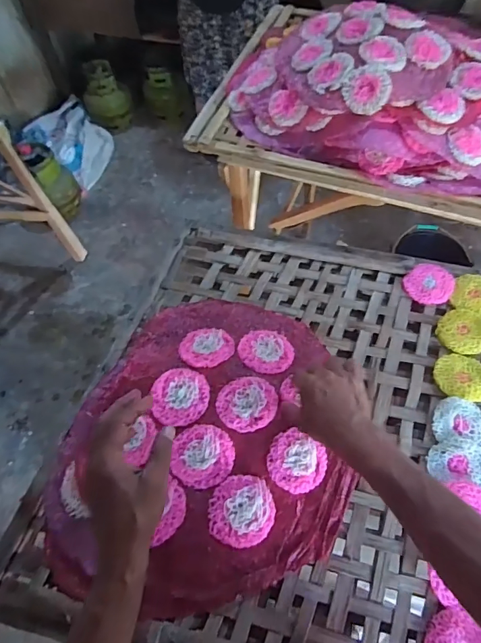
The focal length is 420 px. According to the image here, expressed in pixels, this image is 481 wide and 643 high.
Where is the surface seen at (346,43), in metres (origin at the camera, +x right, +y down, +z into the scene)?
(0.195, -0.501, 0.773)

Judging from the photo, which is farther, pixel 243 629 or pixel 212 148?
pixel 212 148

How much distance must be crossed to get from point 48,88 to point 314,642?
279.9cm

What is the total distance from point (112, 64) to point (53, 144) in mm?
504

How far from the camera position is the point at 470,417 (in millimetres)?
544

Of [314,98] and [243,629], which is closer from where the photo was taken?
[243,629]

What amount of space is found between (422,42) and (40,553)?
973 millimetres

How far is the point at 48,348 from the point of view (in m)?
1.658

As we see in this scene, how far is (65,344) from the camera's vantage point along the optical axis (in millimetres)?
1649

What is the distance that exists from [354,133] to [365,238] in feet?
3.958

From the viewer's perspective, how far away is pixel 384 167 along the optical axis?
72.6 centimetres

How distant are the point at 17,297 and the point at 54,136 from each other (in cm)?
91.6

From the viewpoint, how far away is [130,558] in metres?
0.385

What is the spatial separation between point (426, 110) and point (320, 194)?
89.6 centimetres

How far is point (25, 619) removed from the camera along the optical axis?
0.487 meters

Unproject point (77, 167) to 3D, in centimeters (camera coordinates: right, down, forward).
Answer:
(-80.9, -77.2, 227.9)

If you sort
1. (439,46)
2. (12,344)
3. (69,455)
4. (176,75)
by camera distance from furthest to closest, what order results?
(176,75)
(12,344)
(439,46)
(69,455)

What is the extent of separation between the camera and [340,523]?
495 mm

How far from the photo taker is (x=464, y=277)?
66.7cm

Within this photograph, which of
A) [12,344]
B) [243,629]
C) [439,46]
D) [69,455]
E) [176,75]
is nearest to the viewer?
[243,629]

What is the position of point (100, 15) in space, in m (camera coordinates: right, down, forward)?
(-0.643, -1.433, 2.138)

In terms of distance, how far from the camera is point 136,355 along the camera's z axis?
63.0 cm

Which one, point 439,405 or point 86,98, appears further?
point 86,98
